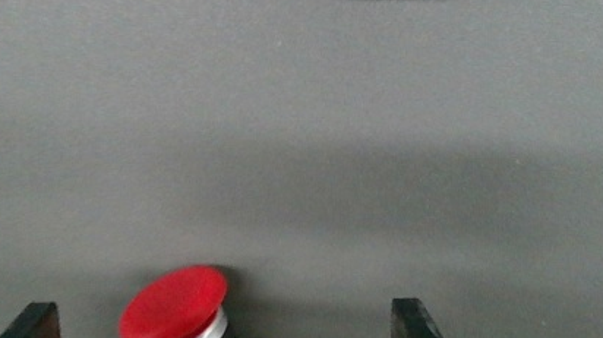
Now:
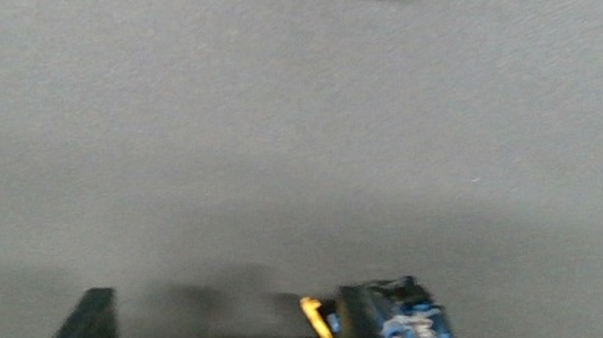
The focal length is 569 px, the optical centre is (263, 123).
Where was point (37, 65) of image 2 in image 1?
[97, 91]
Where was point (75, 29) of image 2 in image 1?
[129, 55]
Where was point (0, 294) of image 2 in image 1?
[87, 299]
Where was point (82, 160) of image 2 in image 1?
[148, 174]
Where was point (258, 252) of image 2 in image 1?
[317, 243]
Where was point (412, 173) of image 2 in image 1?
[456, 160]
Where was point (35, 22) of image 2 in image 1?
[92, 51]
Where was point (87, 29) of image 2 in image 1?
[140, 54]
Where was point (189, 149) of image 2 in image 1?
[246, 156]
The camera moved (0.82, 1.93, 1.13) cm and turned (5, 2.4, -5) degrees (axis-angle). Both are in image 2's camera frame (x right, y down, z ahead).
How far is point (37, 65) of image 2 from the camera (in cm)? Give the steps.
Match in image 1: (97, 91)
Lens distortion: small
Without the rotation = (97, 91) rotated by (-5, -2.4, 5) degrees = (73, 125)
Shift in y = 125 - 65 = 60 px
Pixels from centre = 125 - 123 = 2 px
Depth = (focal length × move down - pixels from centre × move ahead) / shift = (569 × 1.93 - 2 × 1.13) / 60 = (1098.17 - 2.26) / 60 = 1095.91 / 60 = 18.3 cm
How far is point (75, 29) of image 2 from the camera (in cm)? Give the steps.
Match in image 1: (129, 55)
Lens distortion: small
Without the rotation = (129, 55) rotated by (-5, -2.4, 5) degrees = (109, 92)
Shift in y = 92 - 29 = 63 px
Pixels from centre = 92 - 123 = -31 px
Depth = (focal length × move down - pixels from centre × move ahead) / shift = (569 × 1.93 - (-31) × 1.13) / 63 = (1098.17 - (-35.03)) / 63 = 1133.2 / 63 = 18.0 cm
